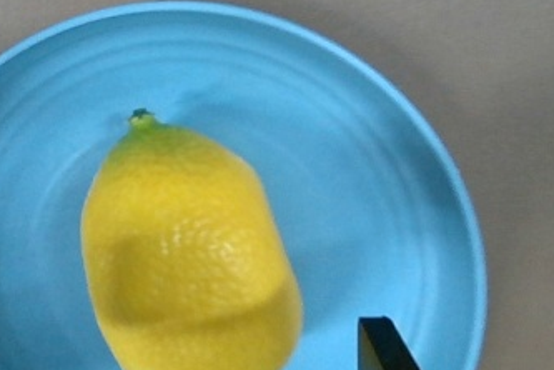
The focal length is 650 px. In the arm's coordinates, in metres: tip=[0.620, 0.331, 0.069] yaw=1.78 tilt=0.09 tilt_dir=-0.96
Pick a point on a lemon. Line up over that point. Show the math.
Lemon: at (195, 294)
Going straight down, the gripper lands at: (169, 326)
Error right in the image ≈ 0.007 m
Error up in the image ≈ 0.008 m
Image right, in the arm's axes = (cos(yaw), sin(yaw)) = (cos(1.78), sin(1.78)) = (-0.208, 0.978)
Image up, in the arm's axes = (-sin(yaw), cos(yaw)) = (-0.978, -0.208)
Move = error right × image right + error up × image up = 0.007 × (-0.208, 0.978) + 0.008 × (-0.978, -0.208) = (-0.009, 0.005) m
Target = tip + move = (0.620, 0.331) + (-0.009, 0.005) = (0.611, 0.336) m
Distance to move = √((-0.009)² + 0.005²) = 0.010 m
Lined up before the move (within 0.02 m)? 0.010 < 0.02, so yes
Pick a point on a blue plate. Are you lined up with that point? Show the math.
Blue plate: at (361, 180)
Going straight down, the gripper lands at: (169, 326)
Error right in the image ≈ 0.056 m
Error up in the image ≈ 0.023 m
Image right, in the arm's axes = (cos(yaw), sin(yaw)) = (cos(1.78), sin(1.78)) = (-0.208, 0.978)
Image up, in the arm's axes = (-sin(yaw), cos(yaw)) = (-0.978, -0.208)
Move = error right × image right + error up × image up = 0.056 × (-0.208, 0.978) + 0.023 × (-0.978, -0.208) = (-0.034, 0.050) m
Target = tip + move = (0.620, 0.331) + (-0.034, 0.050) = (0.586, 0.381) m
Distance to move = √((-0.034)² + 0.050²) = 0.060 m
Lined up (within 0.02 m)? 0.060 ≥ 0.02, so no
